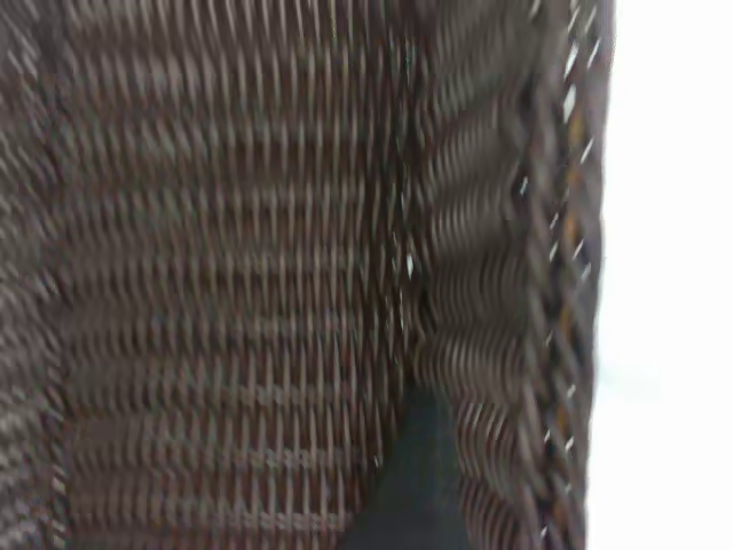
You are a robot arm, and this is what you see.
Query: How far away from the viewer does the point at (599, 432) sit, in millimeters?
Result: It's roughly 244 millimeters from the lens.
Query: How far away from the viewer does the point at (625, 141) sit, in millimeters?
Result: It's roughly 244 millimeters from the lens.
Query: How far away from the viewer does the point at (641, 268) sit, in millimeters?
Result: It's roughly 247 millimeters from the lens.
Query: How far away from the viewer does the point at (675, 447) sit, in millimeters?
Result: It's roughly 242 millimeters from the lens.
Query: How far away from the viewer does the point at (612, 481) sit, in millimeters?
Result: It's roughly 244 millimeters from the lens.
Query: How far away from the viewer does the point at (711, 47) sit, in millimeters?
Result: It's roughly 241 millimeters from the lens.
